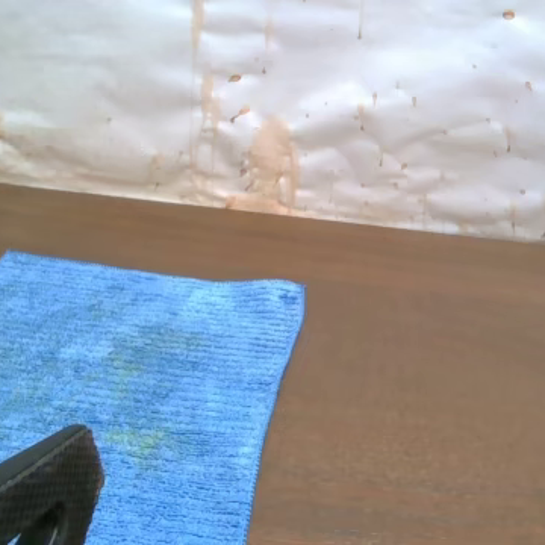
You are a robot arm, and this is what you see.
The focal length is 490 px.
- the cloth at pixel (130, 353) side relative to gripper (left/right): left
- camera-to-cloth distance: 14.6 inches
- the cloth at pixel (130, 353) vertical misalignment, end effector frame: 5.7 inches down
